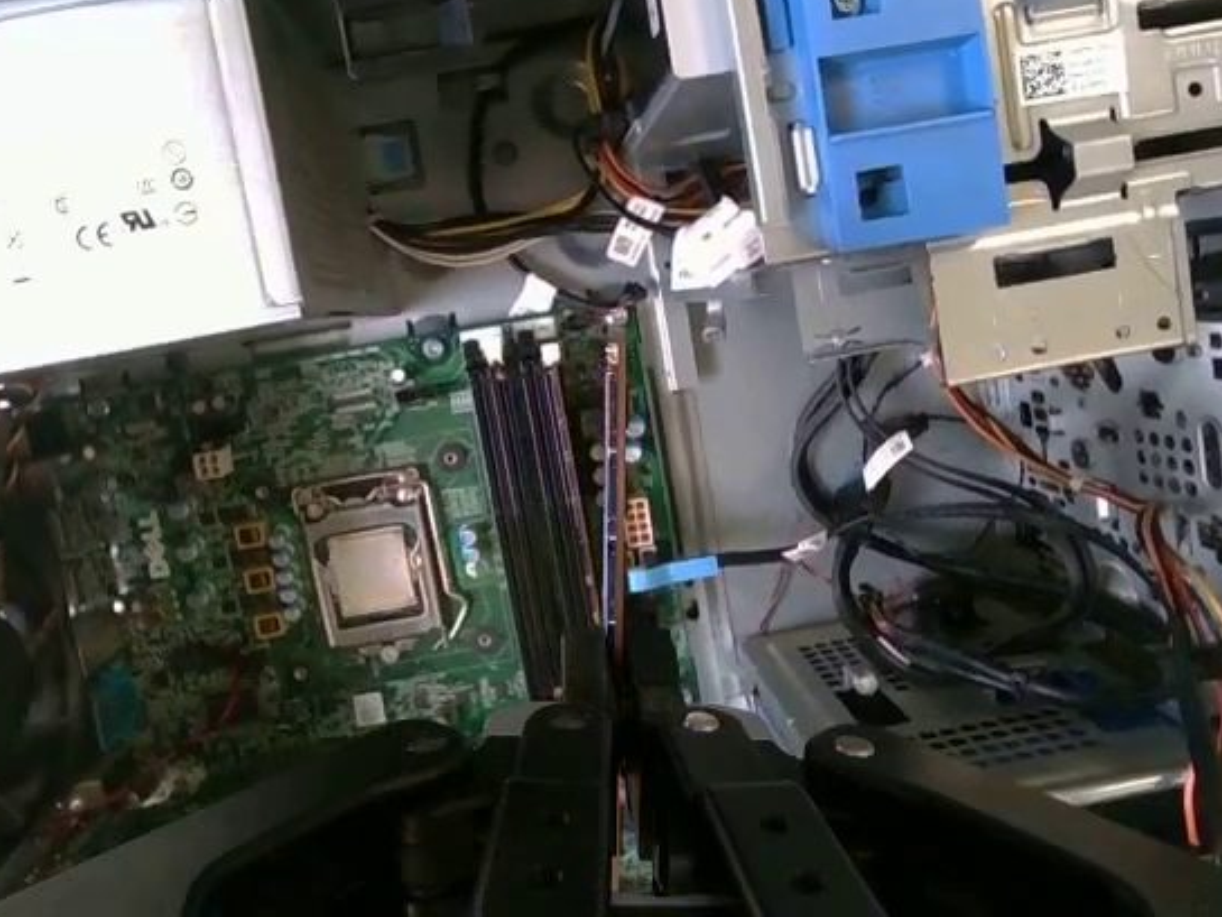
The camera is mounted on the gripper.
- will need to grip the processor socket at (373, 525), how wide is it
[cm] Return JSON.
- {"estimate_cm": 5.1}
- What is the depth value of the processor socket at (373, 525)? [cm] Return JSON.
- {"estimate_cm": 34.5}
